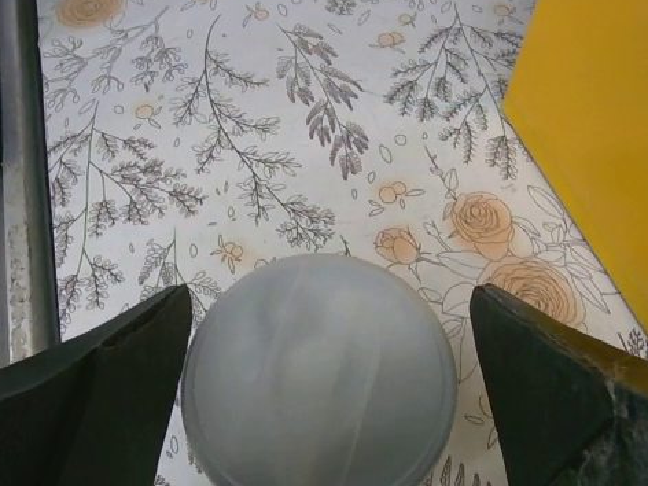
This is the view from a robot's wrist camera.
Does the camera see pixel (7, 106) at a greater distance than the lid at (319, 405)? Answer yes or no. Yes.
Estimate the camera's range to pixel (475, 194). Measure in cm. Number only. 23.8
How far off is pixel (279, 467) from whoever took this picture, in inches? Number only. 4.9
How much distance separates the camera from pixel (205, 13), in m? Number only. 0.304
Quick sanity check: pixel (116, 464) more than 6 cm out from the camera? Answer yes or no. Yes.
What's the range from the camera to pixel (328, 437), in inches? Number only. 4.9
